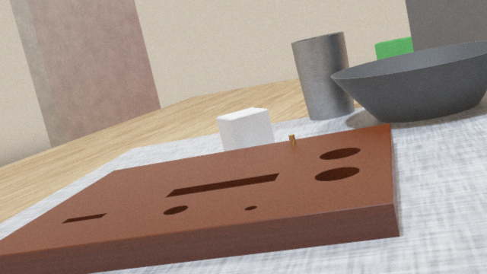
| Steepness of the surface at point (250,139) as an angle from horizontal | 90 deg |
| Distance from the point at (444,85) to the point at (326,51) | 5 inches |
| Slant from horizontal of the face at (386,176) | 1 deg |
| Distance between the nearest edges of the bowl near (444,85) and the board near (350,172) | 2 inches |
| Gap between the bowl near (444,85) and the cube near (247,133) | 2 inches |
